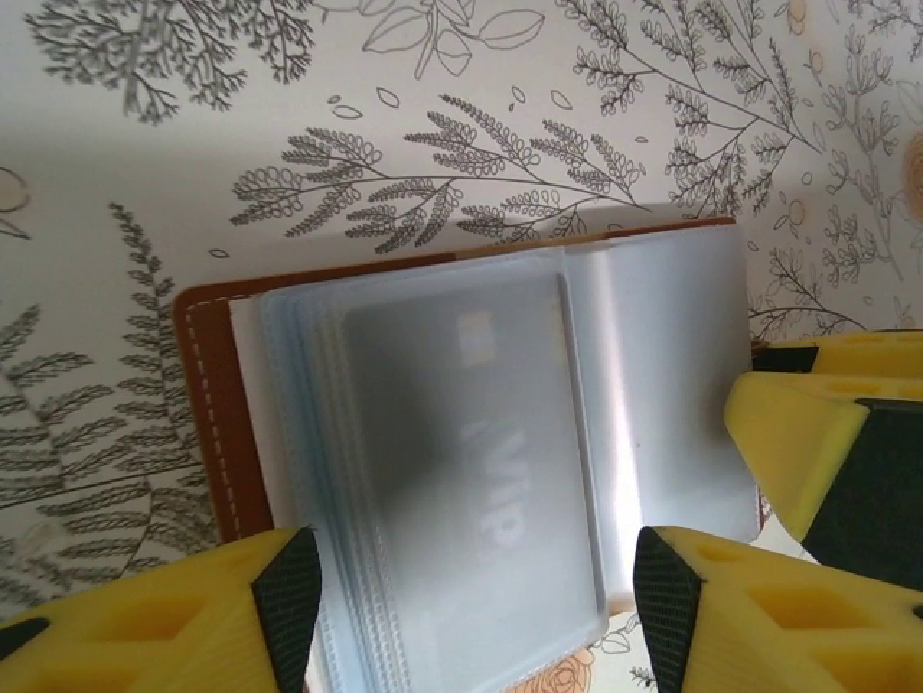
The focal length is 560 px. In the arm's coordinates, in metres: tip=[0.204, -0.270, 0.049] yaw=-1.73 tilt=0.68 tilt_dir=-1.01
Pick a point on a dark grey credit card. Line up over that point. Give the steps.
Dark grey credit card: pixel (462, 449)
Where the gripper would land: (420, 517)
Offset right in the picture ≈ 0.010 m
Offset up in the picture ≈ 0.013 m
Picture right, in the arm's axes = (cos(yaw), sin(yaw)) = (cos(-1.73), sin(-1.73)) = (-0.159, -0.987)
Picture up, in the arm's axes = (-sin(yaw), cos(yaw)) = (0.987, -0.159)
Move = offset right × picture right + offset up × picture up = 0.010 × (-0.159, -0.987) + 0.013 × (0.987, -0.159) = (0.011, -0.012) m
Goal = tip + move = (0.204, -0.270) + (0.011, -0.012) = (0.215, -0.282) m
Length of the move = √(0.011² + (-0.012)²) = 0.016 m
Lined up before the move (within 0.02 m)? 0.016 < 0.02, so yes
